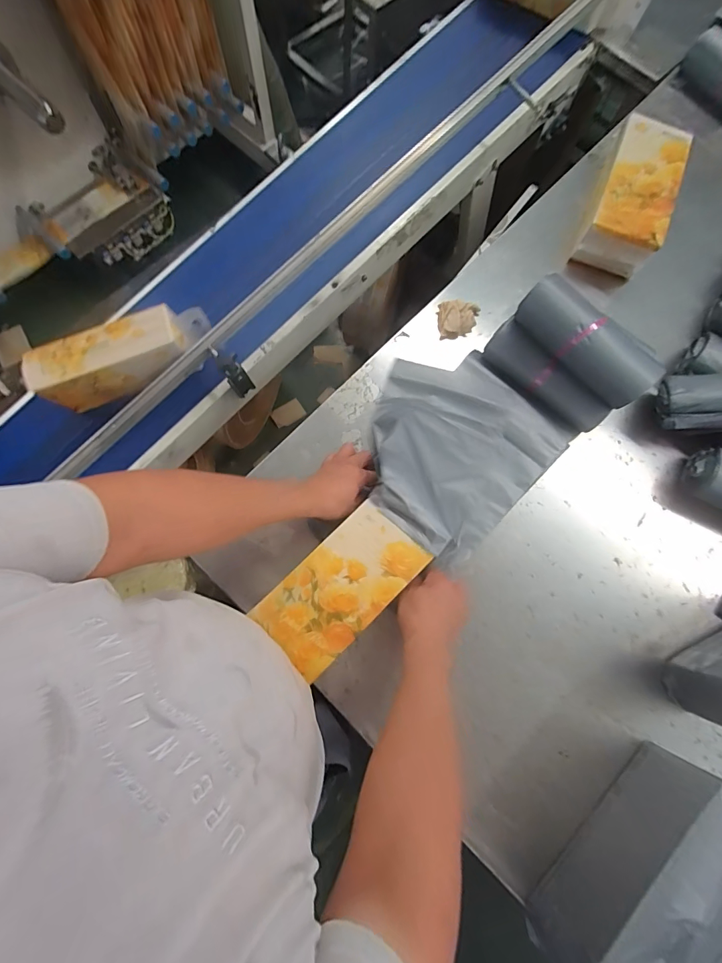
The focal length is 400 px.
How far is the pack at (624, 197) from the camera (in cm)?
81.0
